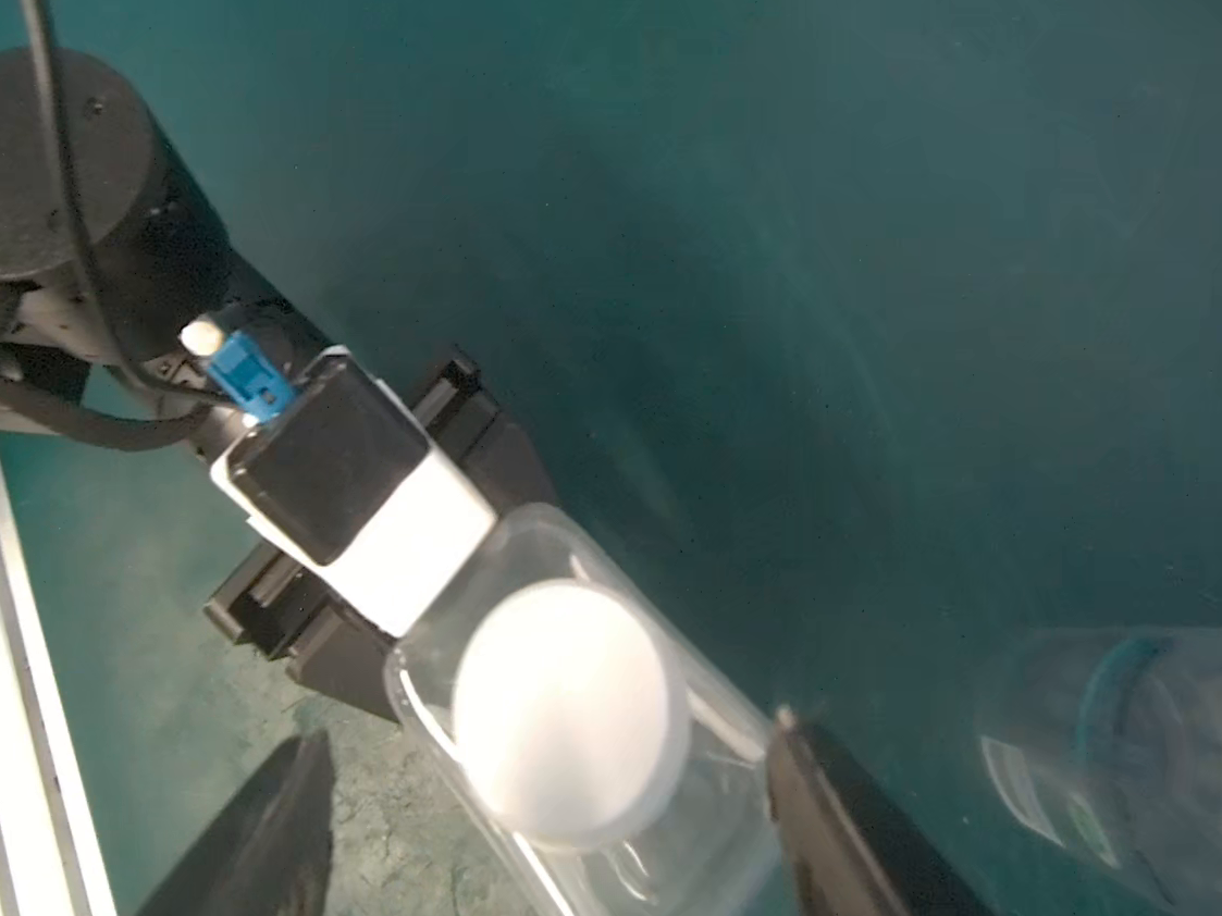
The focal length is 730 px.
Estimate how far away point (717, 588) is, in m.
0.299
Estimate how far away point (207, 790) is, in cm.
30.8
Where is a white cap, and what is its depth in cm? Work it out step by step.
Location: (570, 700)
Opposite edges: (452, 714), (689, 714)
Size in pixels = 689 − 452 = 237 px
Real size ≈ 4.2 cm
Distance from the camera = focal length × real size ÷ size in pixels = 730 × 4.2 ÷ 237 = 12.9 cm
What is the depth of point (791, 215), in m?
0.345
